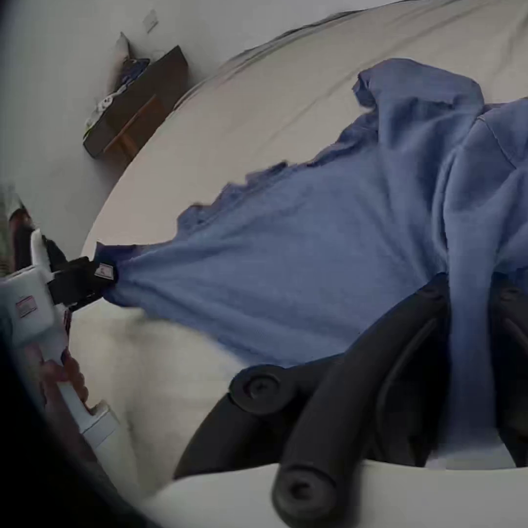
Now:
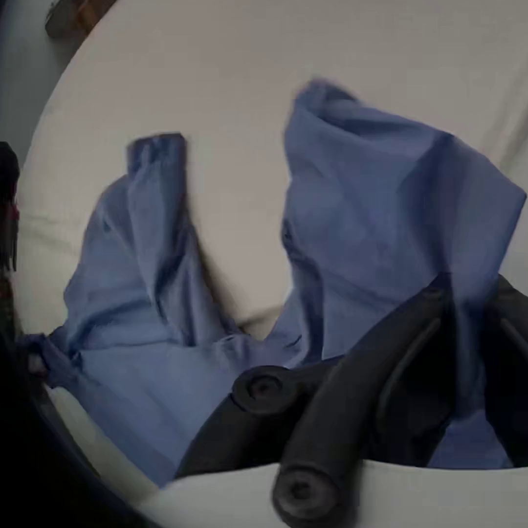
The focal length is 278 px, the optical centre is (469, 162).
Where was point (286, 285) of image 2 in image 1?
hidden
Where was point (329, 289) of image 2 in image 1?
hidden
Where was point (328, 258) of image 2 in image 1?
hidden
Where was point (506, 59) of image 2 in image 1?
hidden
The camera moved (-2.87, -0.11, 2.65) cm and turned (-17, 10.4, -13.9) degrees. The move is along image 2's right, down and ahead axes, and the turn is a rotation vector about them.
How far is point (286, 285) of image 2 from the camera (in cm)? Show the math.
Same point in image 1: hidden, so can't triangulate
Depth by eye ≈ 11.9 cm
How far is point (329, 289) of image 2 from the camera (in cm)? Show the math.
Same point in image 1: hidden, so can't triangulate
Depth by eye ≈ 12.0 cm
